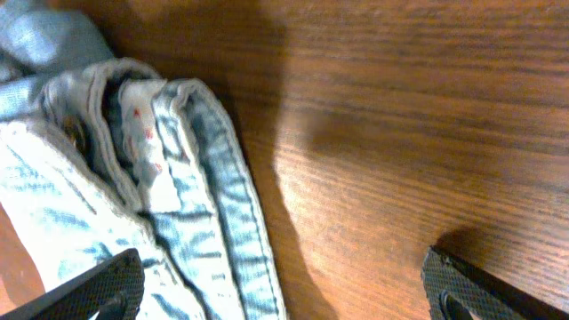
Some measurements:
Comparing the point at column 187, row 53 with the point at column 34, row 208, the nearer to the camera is the point at column 187, row 53.
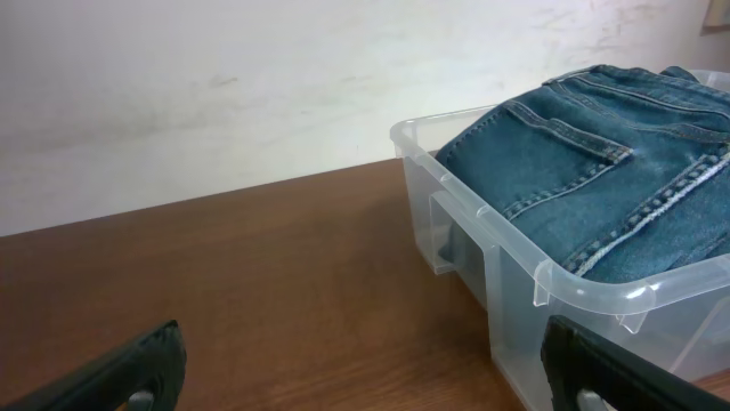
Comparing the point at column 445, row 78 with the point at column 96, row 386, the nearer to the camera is the point at column 96, row 386.
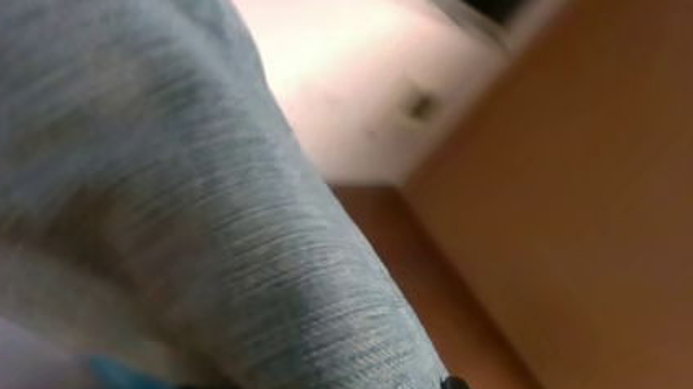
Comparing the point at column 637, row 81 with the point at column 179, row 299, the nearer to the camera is the point at column 179, row 299.
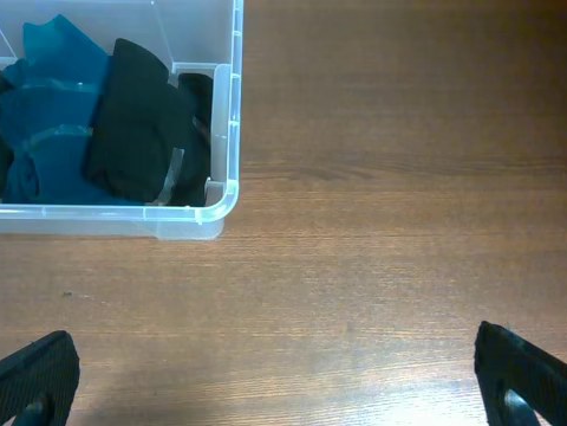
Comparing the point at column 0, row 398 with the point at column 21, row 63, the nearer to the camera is the point at column 0, row 398.
